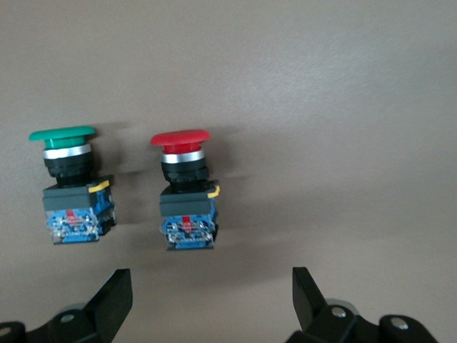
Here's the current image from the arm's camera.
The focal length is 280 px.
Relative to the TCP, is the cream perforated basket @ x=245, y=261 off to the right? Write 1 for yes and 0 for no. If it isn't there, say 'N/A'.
N/A
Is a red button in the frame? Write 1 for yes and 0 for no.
1
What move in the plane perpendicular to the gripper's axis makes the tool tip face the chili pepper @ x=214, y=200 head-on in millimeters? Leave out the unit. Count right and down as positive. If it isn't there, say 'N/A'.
N/A
